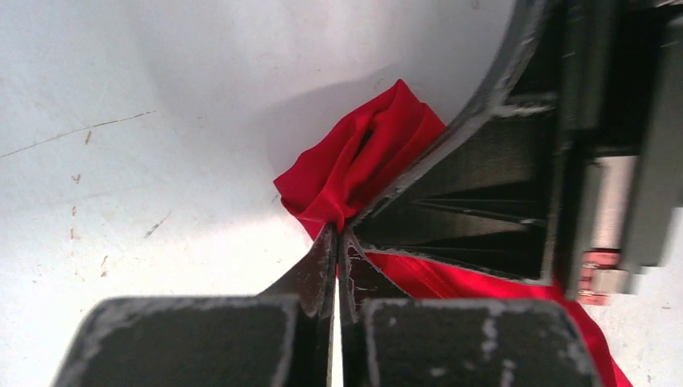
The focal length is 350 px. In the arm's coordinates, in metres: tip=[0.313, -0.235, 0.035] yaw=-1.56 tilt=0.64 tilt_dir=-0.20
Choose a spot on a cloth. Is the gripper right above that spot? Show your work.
Cloth: at (342, 171)
Where the gripper would land: (332, 217)
Offset right in the image ≈ 0.002 m
Offset up in the image ≈ 0.028 m
Image right, in the arm's axes = (cos(yaw), sin(yaw)) = (cos(-1.56), sin(-1.56)) = (0.011, -1.000)
Image up, in the arm's axes = (-sin(yaw), cos(yaw)) = (1.000, 0.011)
Move = offset right × image right + offset up × image up = 0.002 × (0.011, -1.000) + 0.028 × (1.000, 0.011) = (0.028, -0.002) m
New position = tip + move = (0.313, -0.235) + (0.028, -0.002) = (0.341, -0.237) m
Length of the move = √(0.028² + (-0.002)²) = 0.028 m
Lined up (within 0.02 m)? 0.028 ≥ 0.02, so no
